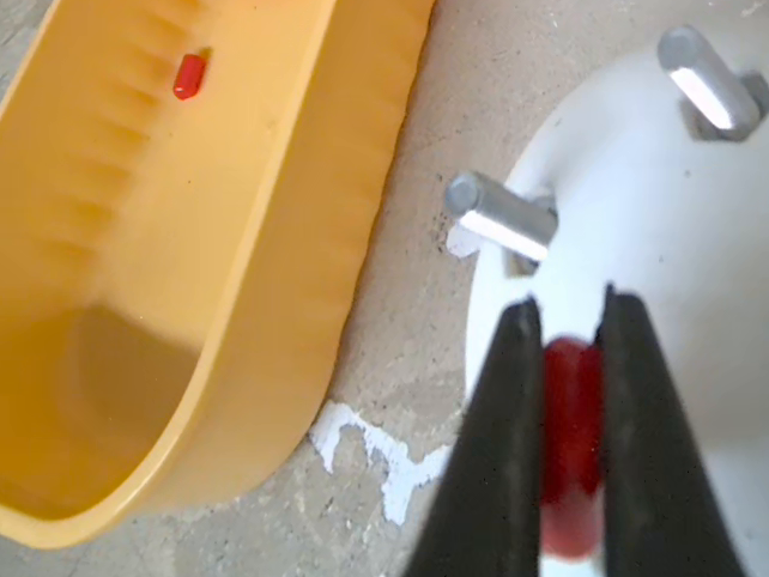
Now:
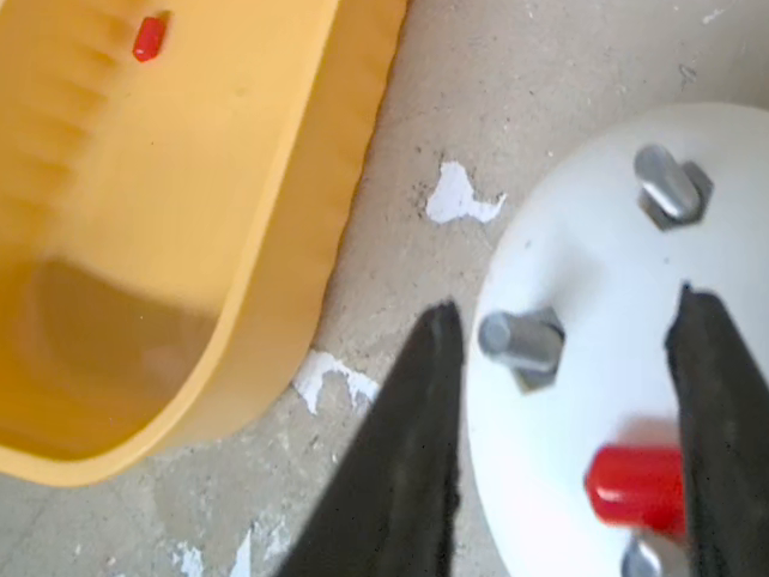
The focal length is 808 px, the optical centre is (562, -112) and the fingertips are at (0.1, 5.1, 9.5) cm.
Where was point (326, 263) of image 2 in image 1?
[341, 304]
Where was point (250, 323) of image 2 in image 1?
[241, 358]
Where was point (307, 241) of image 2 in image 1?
[315, 278]
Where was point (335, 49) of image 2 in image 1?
[333, 59]
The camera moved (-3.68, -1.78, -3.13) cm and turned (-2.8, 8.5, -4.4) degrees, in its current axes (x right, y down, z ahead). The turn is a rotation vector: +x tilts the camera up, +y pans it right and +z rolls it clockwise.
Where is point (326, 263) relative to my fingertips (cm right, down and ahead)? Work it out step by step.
Match in image 1: (341, 304)
Lens distortion: small
Corrected for the turn = (341, 304) rotated by (2.8, -8.5, 4.4) degrees = (181, 254)
Disparity in x = 181 − 326 = -145 px
Pixels from centre = 181 − 562 = -381 px
Depth = (focal length × move right − pixels from centre × move ahead) ÷ disparity = (808 × (-3.68) − (-381) × (-3.13)) ÷ (-145) = (-2973.44 − 1192.53) ÷ (-145) = -4165.97 ÷ (-145) = 28.7 cm
Right of the camera ≈ -8.4 cm
Down from the camera ≈ 12.5 cm
From the fingertips = (right, down, depth) − fingertips = (-8.4, 12.5, 28.7) − (0.1, 5.1, 9.5) = (-8.5, 7.4, 19.2) cm
Would closing now pinch that exact spot? no
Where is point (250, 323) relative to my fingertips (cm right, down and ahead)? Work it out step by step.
Match in image 1: (241, 358)
Lens distortion: small
Corrected for the turn = (241, 358) rotated by (2.8, -8.5, 4.4) degrees = (67, 308)
Disparity in x = 67 − 250 = -183 px
Pixels from centre = 67 − 562 = -495 px
Depth = (focal length × move right − pixels from centre × move ahead) ÷ disparity = (808 × (-3.68) − (-495) × (-3.13)) ÷ (-183) = (-2973.44 − 1549.35) ÷ (-183) = -4522.79 ÷ (-183) = 24.7 cm
Right of the camera ≈ -9.6 cm
Down from the camera ≈ 12.4 cm
From the fingertips = (right, down, depth) − fingertips = (-9.6, 12.4, 24.7) − (0.1, 5.1, 9.5) = (-9.7, 7.3, 15.2) cm
Would closing now pinch that exact spot? no
